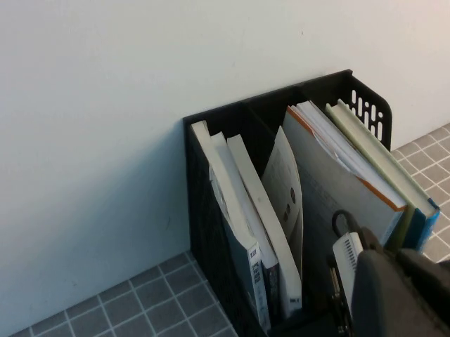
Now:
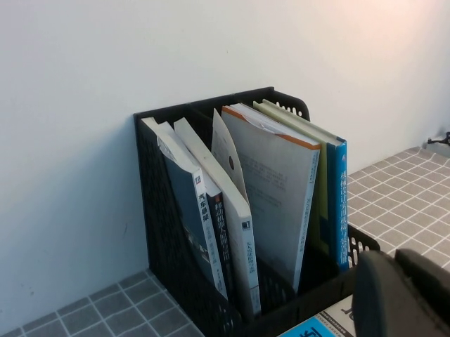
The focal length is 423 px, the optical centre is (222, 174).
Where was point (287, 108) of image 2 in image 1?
[365, 103]
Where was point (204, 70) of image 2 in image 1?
[272, 62]
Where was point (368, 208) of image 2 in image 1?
hidden
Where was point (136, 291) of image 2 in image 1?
[176, 279]
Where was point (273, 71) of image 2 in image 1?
[356, 52]
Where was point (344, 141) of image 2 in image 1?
[437, 204]
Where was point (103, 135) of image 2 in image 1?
[148, 143]
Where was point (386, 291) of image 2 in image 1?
on the gripper
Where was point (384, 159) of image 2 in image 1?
out of view
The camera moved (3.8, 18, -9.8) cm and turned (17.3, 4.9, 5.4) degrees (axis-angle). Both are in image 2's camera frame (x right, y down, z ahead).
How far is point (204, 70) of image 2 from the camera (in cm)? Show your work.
Same point in image 1: (272, 62)
Lens distortion: small
Without the rotation = (272, 62) rotated by (-17.3, -4.9, -5.4) degrees = (230, 190)
Parallax in y = 190 - 70 = 120 px
Pixels from centre = 190 - 174 = 16 px
Depth = (focal length * move down - pixels from centre * move ahead) / parallax = (423 * 18 - 16 * (-9.8)) / 120 = (7614 - (-156.8)) / 120 = 7770.8 / 120 = 64.8 cm
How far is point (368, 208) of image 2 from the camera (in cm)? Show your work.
Same point in image 1: hidden, so can't triangulate
Estimated depth ≈ 87.4 cm
